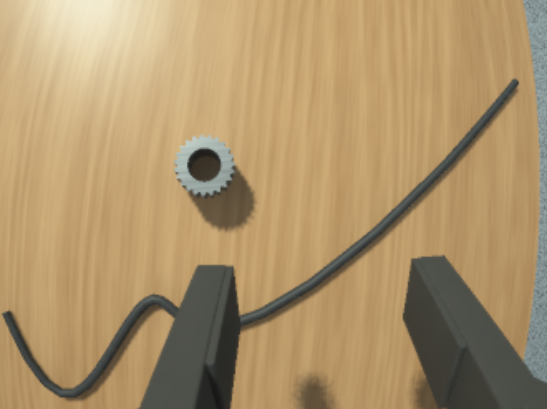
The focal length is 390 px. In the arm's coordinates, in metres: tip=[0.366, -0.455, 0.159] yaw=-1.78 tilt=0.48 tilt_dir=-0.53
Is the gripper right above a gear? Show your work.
Gear: at (204, 149)
Spot straight below the gripper: (281, 265)
Offset right in the image ≈ -0.038 m
Offset up in the image ≈ 0.057 m
Image right, in the arm's axes = (cos(yaw), sin(yaw)) = (cos(-1.78), sin(-1.78)) = (-0.208, -0.978)
Image up, in the arm's axes = (-sin(yaw), cos(yaw)) = (0.978, -0.208)
Move = offset right × image right + offset up × image up = -0.038 × (-0.208, -0.978) + 0.057 × (0.978, -0.208) = (0.064, 0.025) m
Target = tip + move = (0.366, -0.455) + (0.064, 0.025) = (0.430, -0.430) m
Length of the move = √(0.064² + 0.025²) = 0.069 m
Lined up (within 0.02 m)? 0.069 ≥ 0.02, so no
